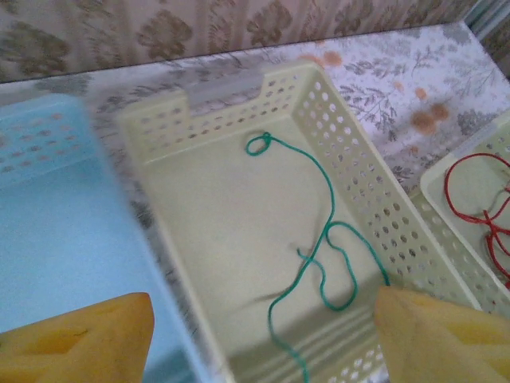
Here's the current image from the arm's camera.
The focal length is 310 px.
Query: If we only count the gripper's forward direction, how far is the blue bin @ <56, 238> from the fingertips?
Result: 16.7 centimeters
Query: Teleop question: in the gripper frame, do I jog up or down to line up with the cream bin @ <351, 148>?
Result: down
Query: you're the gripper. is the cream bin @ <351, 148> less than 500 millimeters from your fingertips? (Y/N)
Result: Y
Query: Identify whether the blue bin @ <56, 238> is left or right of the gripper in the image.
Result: left
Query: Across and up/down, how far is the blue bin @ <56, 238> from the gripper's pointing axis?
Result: 18.9 centimeters to the left; 9.2 centimeters down
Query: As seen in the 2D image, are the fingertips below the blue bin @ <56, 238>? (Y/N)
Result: Y
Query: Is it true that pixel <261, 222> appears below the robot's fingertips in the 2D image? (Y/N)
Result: N
